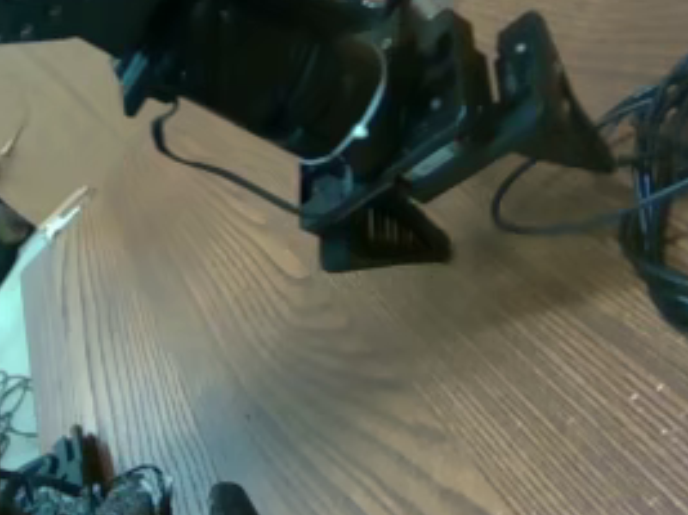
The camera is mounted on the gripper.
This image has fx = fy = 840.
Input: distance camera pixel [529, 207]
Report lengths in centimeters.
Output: Around 47.4 centimeters.
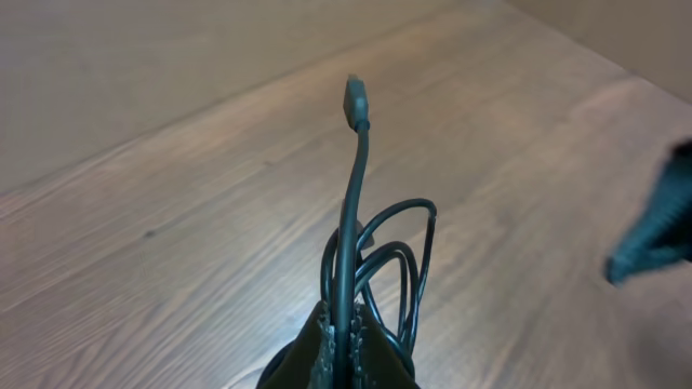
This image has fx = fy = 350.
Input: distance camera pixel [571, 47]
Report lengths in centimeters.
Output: Around 77.6 centimeters.
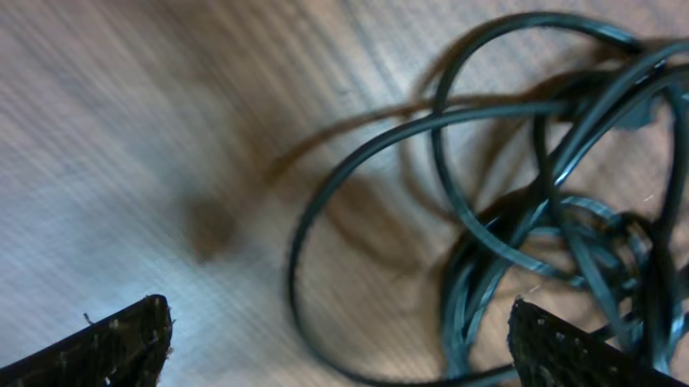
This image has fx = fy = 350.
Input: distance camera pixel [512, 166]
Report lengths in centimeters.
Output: Around 12.7 centimeters.
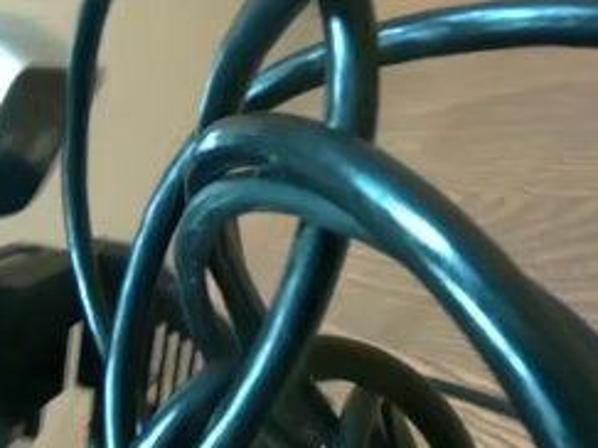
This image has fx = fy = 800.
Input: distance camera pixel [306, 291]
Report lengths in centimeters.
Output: Around 8.5 centimeters.
